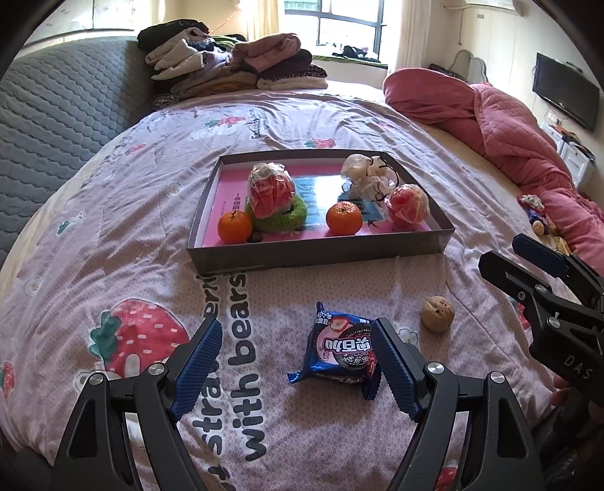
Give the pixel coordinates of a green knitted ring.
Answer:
[281,223]

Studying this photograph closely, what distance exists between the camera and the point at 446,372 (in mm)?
66

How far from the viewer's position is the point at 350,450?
12.1 cm

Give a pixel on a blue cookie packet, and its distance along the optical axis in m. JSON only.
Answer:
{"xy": [340, 349], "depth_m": 0.158}

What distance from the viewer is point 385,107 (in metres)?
0.64

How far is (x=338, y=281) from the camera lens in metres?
0.23

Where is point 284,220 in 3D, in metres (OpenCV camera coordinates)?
(-0.015, -0.042, 0.250)

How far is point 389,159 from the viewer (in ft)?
1.23

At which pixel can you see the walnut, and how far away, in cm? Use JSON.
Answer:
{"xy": [438, 314], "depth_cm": 17.7}

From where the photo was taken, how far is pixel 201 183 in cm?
34.6

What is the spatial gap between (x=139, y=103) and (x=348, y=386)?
1.37 metres

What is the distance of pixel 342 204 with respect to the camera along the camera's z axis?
0.821ft

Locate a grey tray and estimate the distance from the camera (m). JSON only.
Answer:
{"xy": [321, 257], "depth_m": 0.235}

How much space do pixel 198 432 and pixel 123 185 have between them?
446mm

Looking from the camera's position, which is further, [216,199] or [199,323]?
[216,199]

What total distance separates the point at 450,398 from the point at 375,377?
4.07 inches

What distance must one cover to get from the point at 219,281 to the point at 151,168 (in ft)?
1.15

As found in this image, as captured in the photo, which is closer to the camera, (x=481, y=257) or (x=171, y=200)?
(x=481, y=257)

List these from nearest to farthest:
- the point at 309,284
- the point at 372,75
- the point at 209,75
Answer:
the point at 309,284, the point at 209,75, the point at 372,75

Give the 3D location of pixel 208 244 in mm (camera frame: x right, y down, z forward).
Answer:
(-102, -16, 250)

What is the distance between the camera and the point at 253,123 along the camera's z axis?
0.53m
